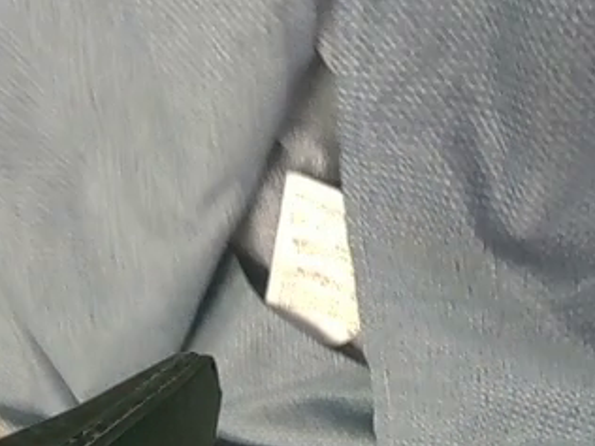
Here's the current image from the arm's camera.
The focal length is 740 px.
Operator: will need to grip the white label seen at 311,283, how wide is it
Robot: Around 27 mm
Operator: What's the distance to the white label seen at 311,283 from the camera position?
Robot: Around 253 mm
